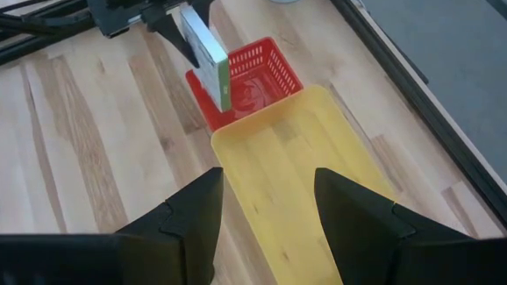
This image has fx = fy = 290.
Distance from the jaw tips to the shallow translucent yellow plastic tray seen at (296, 138) along the approach axis? Roughly is fine. Reply in plain English.
Something like 330 mm.

How far are the tips of the gripper jaws from the red basket seen at (264, 80)? Roughly is fine. Reply in plain English.
I'd put it at 404 mm.

How far do the fingertips need to slide left or right to match up with the shallow translucent yellow plastic tray seen at (296, 138)? Roughly is fine. Reply in plain English.
Just about 75 mm right.

